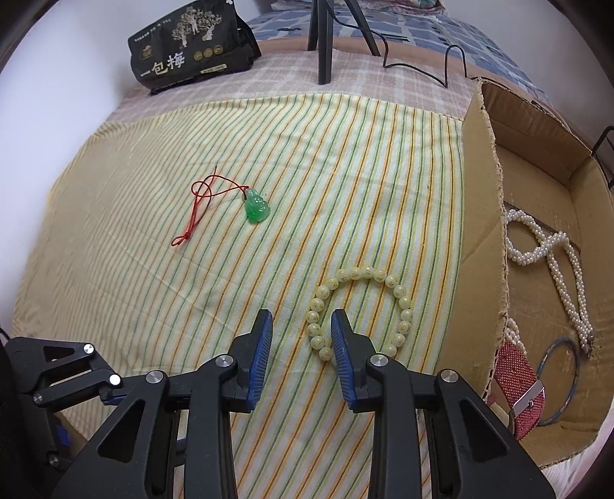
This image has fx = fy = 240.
- distance from camera to the cardboard box? In inches, please. Round it. Format: JSON
- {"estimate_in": 4}
- Estimate depth: the green pendant. In inches, please. Round it. Format: JSON
- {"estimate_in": 6}
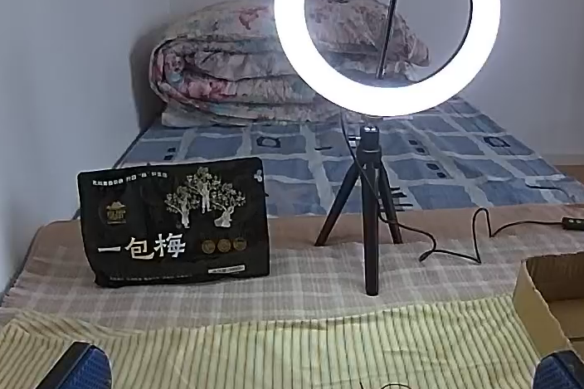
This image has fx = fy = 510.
- distance from camera to the folded quilt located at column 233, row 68? In inches, please. Round it. Format: JSON
- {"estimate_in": 50}
- Estimate depth: the black snack bag. In inches, please. Round it. Format: JSON
- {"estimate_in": 24}
